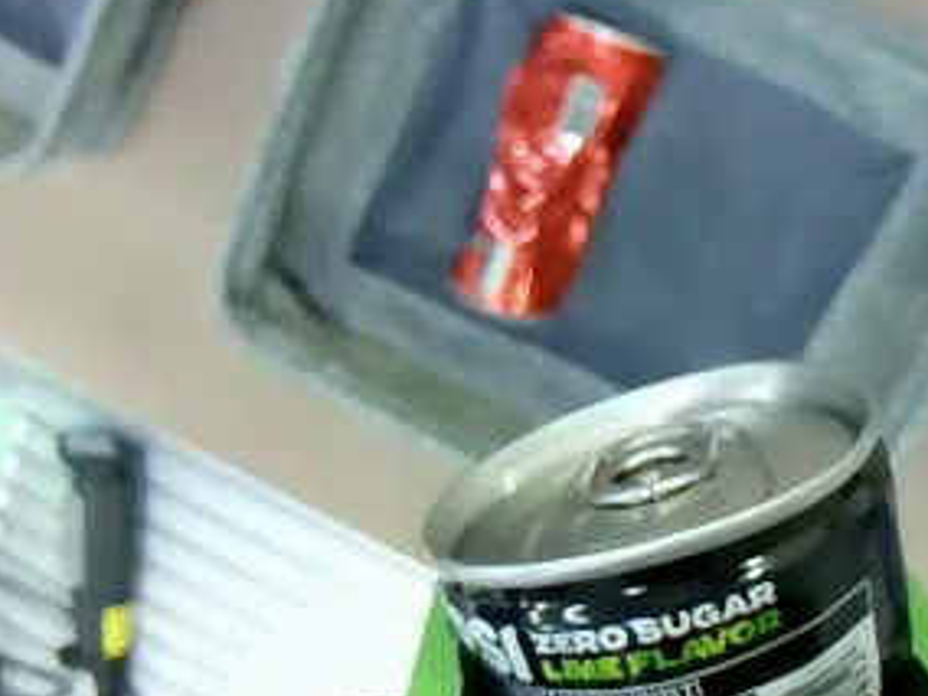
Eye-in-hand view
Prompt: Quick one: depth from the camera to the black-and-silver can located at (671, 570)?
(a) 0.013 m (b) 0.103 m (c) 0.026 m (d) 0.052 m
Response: (b)

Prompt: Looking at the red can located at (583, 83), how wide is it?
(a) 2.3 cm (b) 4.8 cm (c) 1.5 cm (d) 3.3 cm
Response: (b)

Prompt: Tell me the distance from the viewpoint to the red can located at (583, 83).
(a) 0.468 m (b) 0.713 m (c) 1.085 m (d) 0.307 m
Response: (a)

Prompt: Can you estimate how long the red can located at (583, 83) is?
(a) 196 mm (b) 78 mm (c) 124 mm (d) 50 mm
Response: (c)

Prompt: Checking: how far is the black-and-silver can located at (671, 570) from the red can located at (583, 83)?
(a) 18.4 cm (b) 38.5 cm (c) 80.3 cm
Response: (b)

